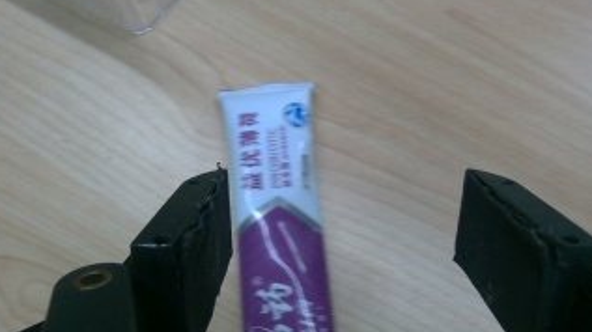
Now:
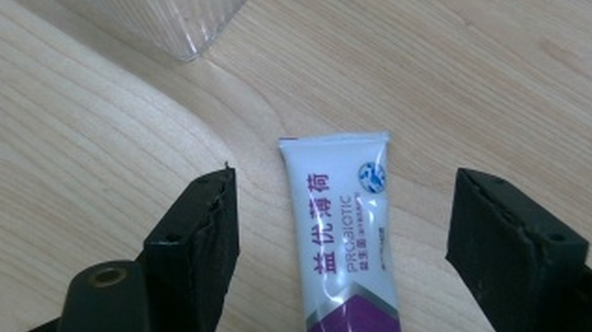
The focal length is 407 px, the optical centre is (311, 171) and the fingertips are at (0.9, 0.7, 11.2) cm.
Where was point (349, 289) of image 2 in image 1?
[273, 201]
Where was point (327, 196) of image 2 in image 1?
[256, 129]
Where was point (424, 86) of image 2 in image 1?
[347, 47]
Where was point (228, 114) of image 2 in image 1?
[175, 75]
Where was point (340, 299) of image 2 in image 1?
[265, 210]
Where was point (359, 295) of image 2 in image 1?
[282, 207]
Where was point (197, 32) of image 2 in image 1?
[149, 11]
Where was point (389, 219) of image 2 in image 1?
[314, 151]
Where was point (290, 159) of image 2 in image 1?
[225, 104]
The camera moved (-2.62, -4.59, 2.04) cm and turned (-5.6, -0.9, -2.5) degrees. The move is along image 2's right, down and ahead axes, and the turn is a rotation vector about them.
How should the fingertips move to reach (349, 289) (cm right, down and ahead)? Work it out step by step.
Match in image 1: (273, 201)
Lens distortion: small
Corrected for the turn = (273, 201) rotated by (5.6, 0.9, 2.5) degrees = (279, 160)
Disparity in y = 160 - 289 = -129 px
Pixels from centre = 160 - 171 = -11 px
Depth = (focal length · move down - pixels from centre · move ahead) / disparity = (407 · (-4.59) - (-11) · 2.04) / (-129) = (-1868.13 - (-22.44)) / (-129) = -1845.69 / (-129) = 14.3 cm
Right of the camera = (x - centre x) · depth / focal length = (349 - 311) · 14.3 / 407 = 1.3 cm
Down from the camera = (y - centre y) · depth / focal length = (289 - 171) · 14.3 / 407 = 4.1 cm
From the fingertips = (right, down, depth) - fingertips = (1.3, 4.1, 14.3) - (0.9, 0.7, 11.2) = (0.4, 3.4, 3.1) cm
Between the fingers? no
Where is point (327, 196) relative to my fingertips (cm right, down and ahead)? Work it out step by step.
Match in image 1: (256, 129)
Lens distortion: small
Corrected for the turn = (256, 129) rotated by (5.6, 0.9, 2.5) degrees = (264, 86)
Disparity in y = 86 - 196 = -110 px
Pixels from centre = 86 - 171 = -85 px
Depth = (focal length · move down - pixels from centre · move ahead) / disparity = (407 · (-4.59) - (-85) · 2.04) / (-110) = (-1868.13 - (-173.4)) / (-110) = -1694.73 / (-110) = 15.4 cm
Right of the camera = (x - centre x) · depth / focal length = (327 - 311) · 15.4 / 407 = 0.6 cm
Down from the camera = (y - centre y) · depth / focal length = (196 - 171) · 15.4 / 407 = 0.9 cm
From the fingertips = (right, down, depth) - fingertips = (0.6, 0.9, 15.4) - (0.9, 0.7, 11.2) = (-0.3, 0.2, 4.2) cm
Between the fingers? no
